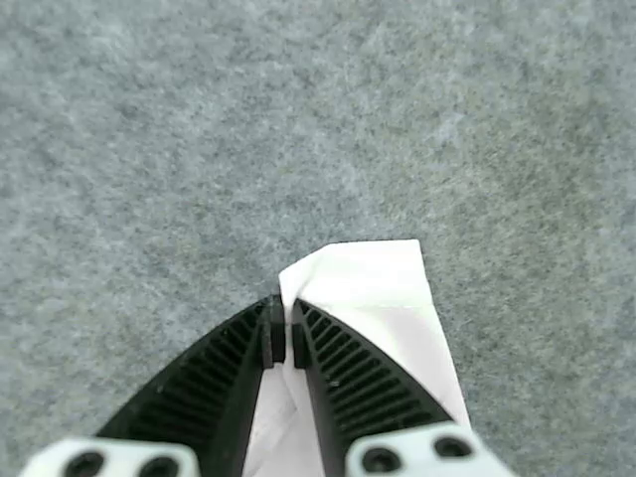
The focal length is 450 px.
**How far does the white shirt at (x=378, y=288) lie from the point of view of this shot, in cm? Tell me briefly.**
12.3 cm from the camera.

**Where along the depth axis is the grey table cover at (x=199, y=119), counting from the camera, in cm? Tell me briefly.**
Estimated at 11.7 cm.

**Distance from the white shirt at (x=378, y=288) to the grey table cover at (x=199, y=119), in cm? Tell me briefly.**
6.5 cm or so.

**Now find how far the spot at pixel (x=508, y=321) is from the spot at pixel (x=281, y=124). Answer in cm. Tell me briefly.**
About 8.5 cm apart.

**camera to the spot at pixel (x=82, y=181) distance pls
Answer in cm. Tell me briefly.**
About 11.7 cm from the camera.

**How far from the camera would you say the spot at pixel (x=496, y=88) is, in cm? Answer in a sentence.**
I'd say 12.1 cm.

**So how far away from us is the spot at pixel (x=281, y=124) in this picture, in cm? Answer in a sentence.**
The spot at pixel (x=281, y=124) sits about 11.8 cm away.

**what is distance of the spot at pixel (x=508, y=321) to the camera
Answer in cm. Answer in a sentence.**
It's 13.1 cm away.

